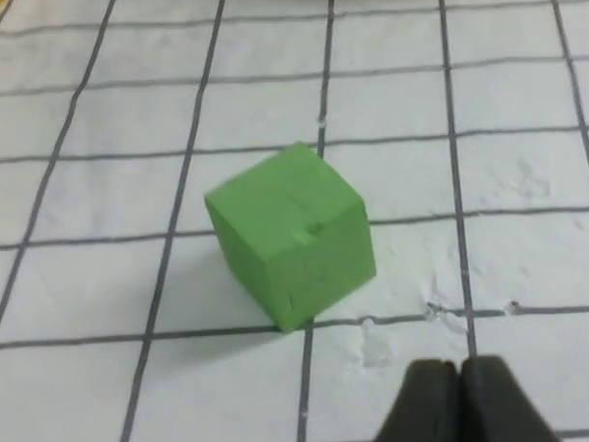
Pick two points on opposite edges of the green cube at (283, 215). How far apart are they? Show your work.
Physical size: about 4.7 cm
Endpoints: (250, 167), (340, 298)
Size in pixels = sqrt((340 - 250)^2 + (298 - 167)^2) = 159 px
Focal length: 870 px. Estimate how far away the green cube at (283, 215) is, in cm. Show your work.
Depth = focal length * physical size / size in pixels = 870 * 4.7 / 159 = 25.7 cm
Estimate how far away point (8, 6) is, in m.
0.393
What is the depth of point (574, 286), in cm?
26.7
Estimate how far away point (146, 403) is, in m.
0.247
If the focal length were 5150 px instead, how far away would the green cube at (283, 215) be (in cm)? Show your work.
Depth = focal length * physical size / size in pixels = 5150 * 4.7 / 159 = 152.2 cm
